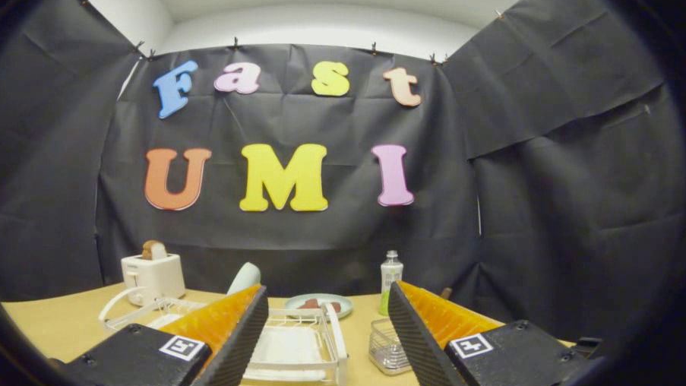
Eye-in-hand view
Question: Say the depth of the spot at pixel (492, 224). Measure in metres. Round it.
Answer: Approximately 0.96 metres.

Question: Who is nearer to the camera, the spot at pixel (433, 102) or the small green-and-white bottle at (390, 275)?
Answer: The small green-and-white bottle at (390, 275).

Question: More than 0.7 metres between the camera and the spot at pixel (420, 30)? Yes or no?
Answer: Yes.

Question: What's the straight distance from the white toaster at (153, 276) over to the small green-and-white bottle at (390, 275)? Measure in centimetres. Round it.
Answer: Approximately 64 centimetres.

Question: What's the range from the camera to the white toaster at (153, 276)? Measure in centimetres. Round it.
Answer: Approximately 46 centimetres.

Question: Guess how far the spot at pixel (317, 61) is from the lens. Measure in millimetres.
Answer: Approximately 1104 millimetres.

